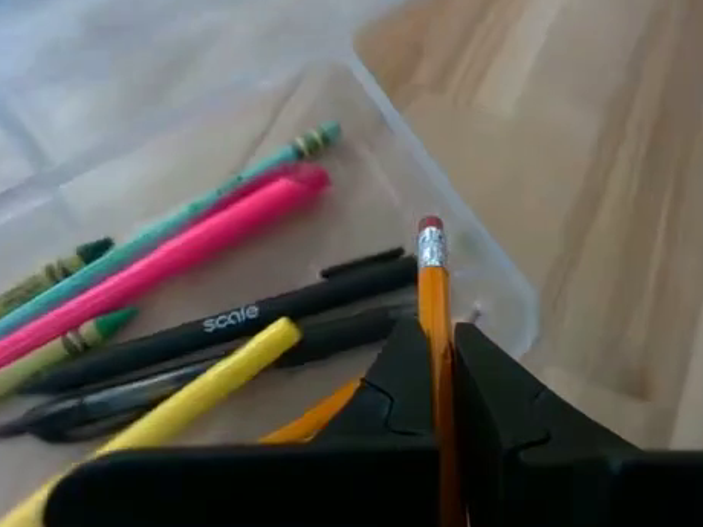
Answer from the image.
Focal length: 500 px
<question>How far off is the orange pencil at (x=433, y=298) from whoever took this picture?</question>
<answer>The camera is 10.2 cm from the orange pencil at (x=433, y=298).</answer>
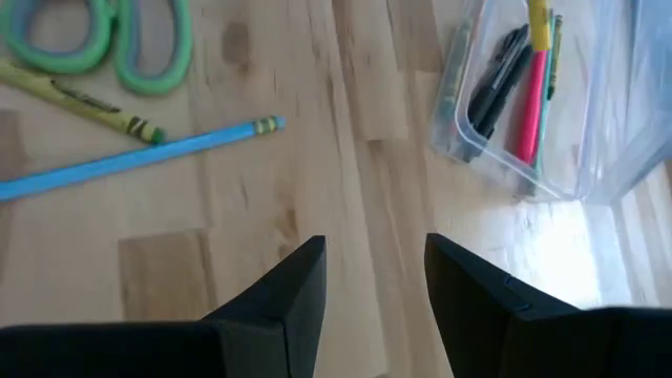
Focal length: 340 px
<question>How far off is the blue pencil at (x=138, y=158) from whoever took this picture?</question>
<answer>The camera is 16.2 cm from the blue pencil at (x=138, y=158).</answer>
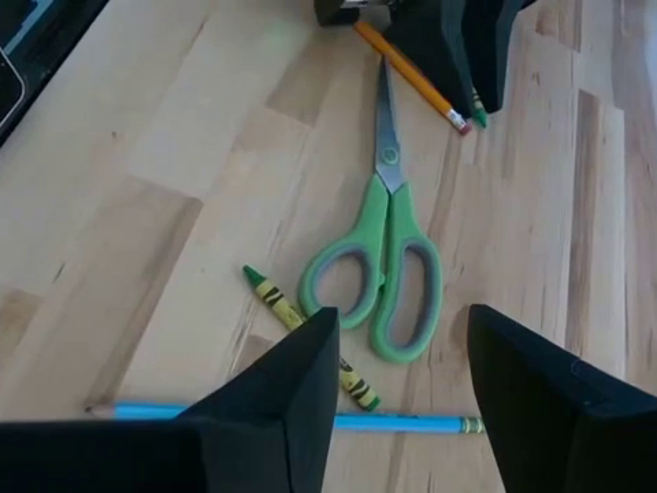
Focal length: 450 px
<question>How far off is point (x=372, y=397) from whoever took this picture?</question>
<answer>The camera is 21.1 cm from point (x=372, y=397).</answer>
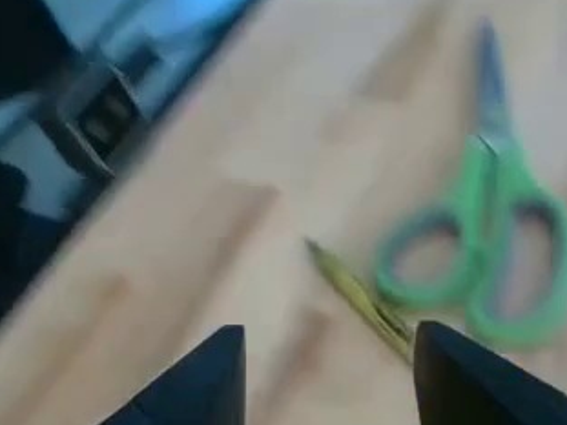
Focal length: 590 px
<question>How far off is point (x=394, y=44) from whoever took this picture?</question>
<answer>The camera is 34.2 cm from point (x=394, y=44).</answer>
